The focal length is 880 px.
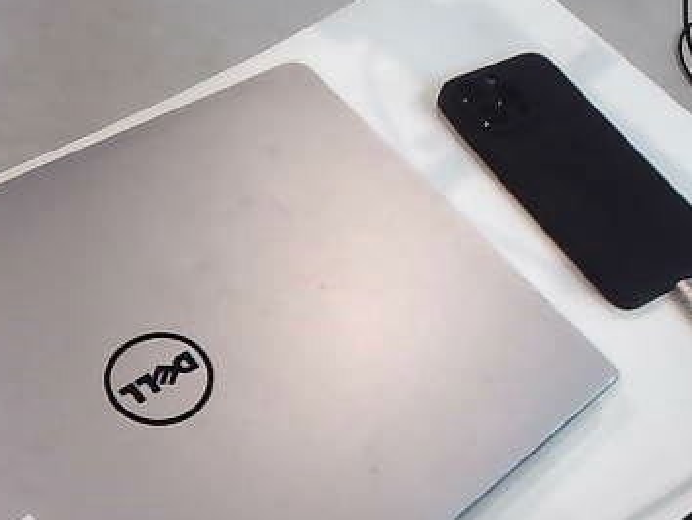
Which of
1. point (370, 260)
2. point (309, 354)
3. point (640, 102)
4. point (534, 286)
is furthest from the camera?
point (640, 102)

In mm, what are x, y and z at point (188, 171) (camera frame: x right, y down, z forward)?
(-70, -40, 405)

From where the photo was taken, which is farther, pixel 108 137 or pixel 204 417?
pixel 108 137

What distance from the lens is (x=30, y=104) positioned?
52.42 inches

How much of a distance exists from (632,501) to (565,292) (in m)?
0.11

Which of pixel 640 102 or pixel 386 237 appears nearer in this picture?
pixel 386 237

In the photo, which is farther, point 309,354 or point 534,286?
point 534,286

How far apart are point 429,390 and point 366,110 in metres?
0.18

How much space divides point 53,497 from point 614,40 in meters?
1.57

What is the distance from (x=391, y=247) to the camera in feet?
1.31

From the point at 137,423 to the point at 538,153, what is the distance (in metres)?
0.25

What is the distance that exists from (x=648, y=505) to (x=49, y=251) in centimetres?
26.9

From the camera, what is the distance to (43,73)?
137.3 centimetres

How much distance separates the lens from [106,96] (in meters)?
1.37

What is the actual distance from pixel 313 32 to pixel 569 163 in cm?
16.1

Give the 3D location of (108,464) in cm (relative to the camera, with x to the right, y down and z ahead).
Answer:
(-8.4, 7.3, 31.9)

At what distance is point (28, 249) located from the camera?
1.201ft

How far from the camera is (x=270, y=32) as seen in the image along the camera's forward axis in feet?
4.97

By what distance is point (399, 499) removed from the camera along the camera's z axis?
0.33 m

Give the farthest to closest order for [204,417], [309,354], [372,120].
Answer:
[372,120] → [309,354] → [204,417]

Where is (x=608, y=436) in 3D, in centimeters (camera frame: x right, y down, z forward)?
(11.6, 7.8, 38.2)

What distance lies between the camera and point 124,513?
0.31 meters

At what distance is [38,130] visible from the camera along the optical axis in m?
1.31
